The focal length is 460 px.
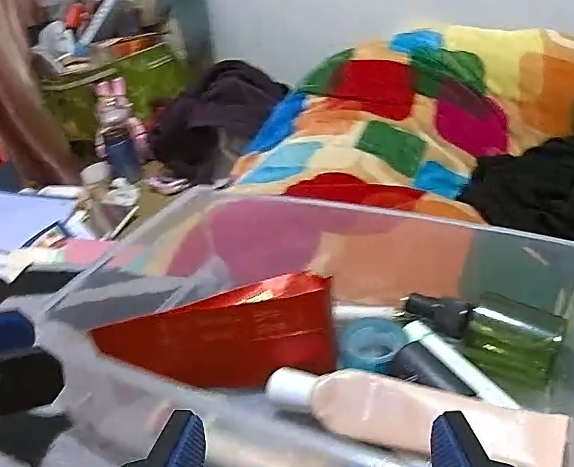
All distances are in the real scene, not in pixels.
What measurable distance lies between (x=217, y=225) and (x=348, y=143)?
0.421 meters

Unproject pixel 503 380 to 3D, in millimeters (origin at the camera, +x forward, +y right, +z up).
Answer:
(218, 115, -75)

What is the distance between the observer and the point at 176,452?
0.297ft

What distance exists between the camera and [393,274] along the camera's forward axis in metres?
0.269

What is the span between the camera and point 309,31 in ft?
5.516

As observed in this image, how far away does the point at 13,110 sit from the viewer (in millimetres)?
1601

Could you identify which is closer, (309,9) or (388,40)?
(388,40)

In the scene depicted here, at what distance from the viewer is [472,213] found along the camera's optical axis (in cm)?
51.2

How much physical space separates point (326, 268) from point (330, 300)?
5.9 centimetres

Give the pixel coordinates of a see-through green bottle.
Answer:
(514, 334)

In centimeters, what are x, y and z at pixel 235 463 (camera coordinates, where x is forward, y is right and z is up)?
(16.0, -2.1, -8.6)

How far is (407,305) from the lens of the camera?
0.848ft

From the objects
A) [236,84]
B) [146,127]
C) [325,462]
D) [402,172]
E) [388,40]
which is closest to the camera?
[325,462]

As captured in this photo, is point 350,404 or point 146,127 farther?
point 146,127

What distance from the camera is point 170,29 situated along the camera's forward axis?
1.713 m

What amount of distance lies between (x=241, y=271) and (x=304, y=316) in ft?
0.338

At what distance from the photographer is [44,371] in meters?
0.124

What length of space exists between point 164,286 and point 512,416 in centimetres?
21.9
